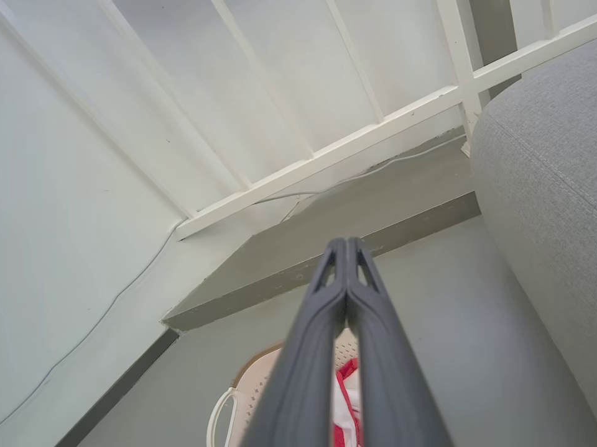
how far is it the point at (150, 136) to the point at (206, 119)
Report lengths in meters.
Approx. 0.181 m
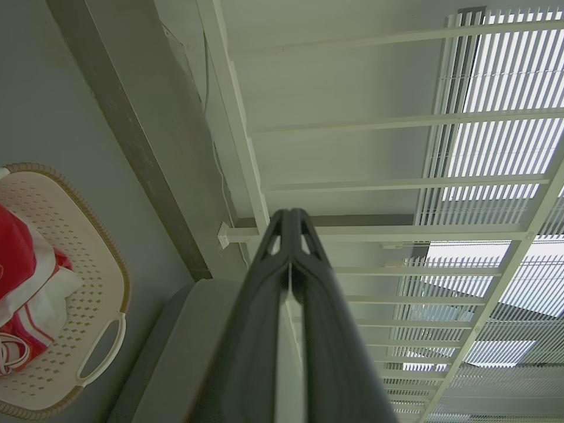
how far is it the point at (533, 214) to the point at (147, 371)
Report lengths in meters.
Approx. 1.063 m
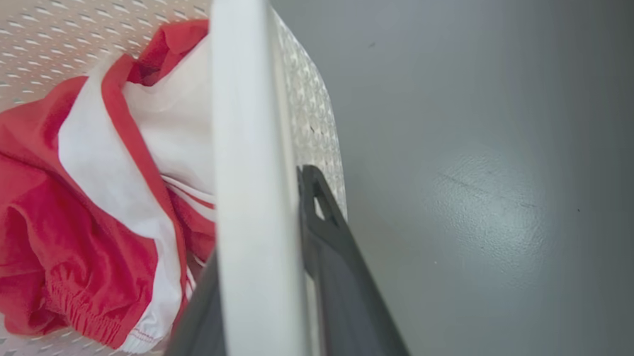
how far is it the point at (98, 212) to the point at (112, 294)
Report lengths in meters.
Approx. 0.041 m
